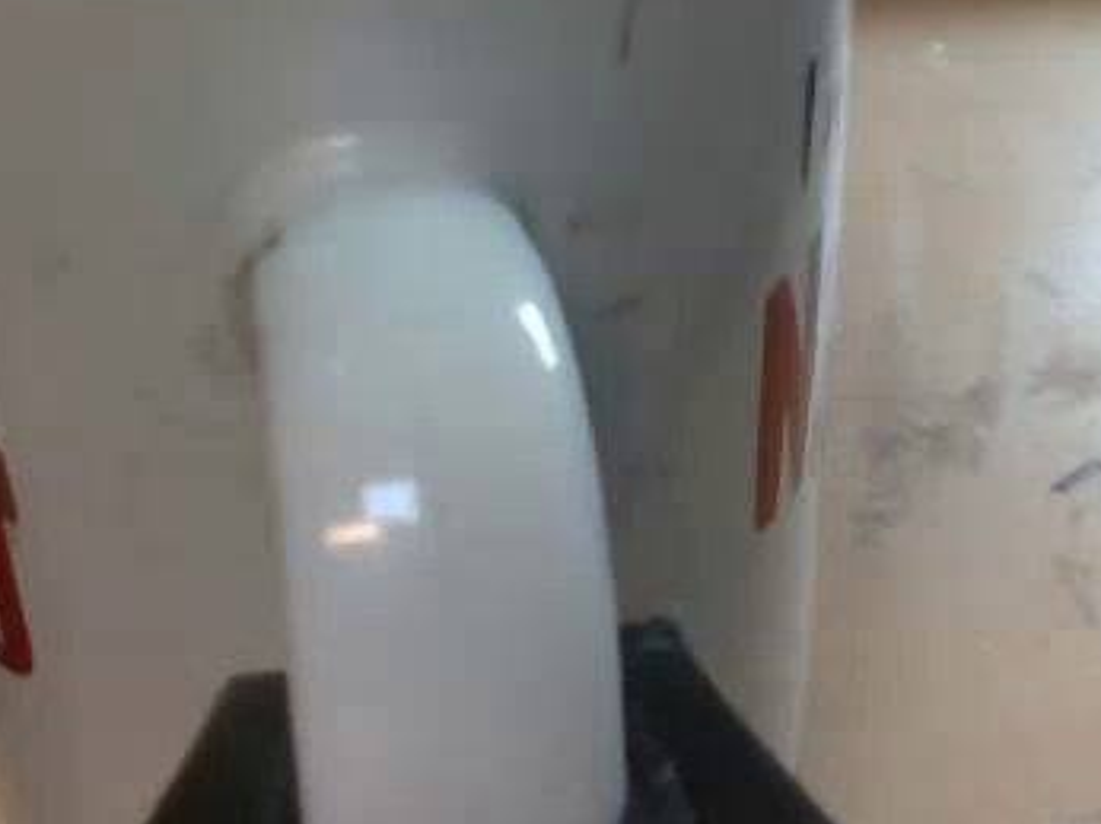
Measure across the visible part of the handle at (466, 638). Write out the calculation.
Actual size ≈ 1.6 cm
Endpoints: (291, 655), (614, 625)
Size in pixels = sqrt((614 - 291)^2 + (655 - 625)^2) = 324 px
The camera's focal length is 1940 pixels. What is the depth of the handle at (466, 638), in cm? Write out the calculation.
Depth = focal length * actual size / size in pixels = 1940 * 1.6 / 324 = 9.6 cm
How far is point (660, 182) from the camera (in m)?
0.128
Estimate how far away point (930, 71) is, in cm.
33.0
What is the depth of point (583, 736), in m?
0.092
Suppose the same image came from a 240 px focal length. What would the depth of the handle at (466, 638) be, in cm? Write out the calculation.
Depth = focal length * actual size / size in pixels = 240 * 1.6 / 324 = 1.2 cm
